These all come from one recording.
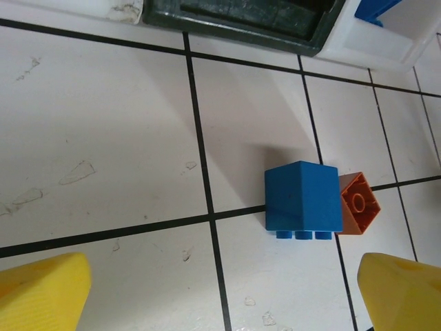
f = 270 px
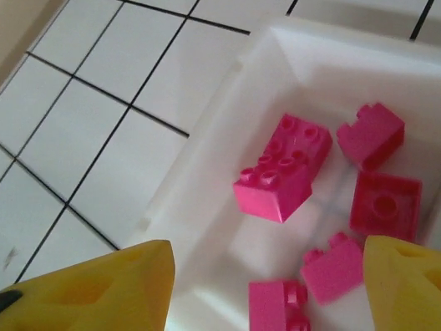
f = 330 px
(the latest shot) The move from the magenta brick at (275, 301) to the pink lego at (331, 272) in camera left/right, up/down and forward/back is 1.0 inches right, 0.6 inches up and 0.2 inches back.
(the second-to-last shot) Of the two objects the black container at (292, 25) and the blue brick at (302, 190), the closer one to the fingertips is the blue brick.
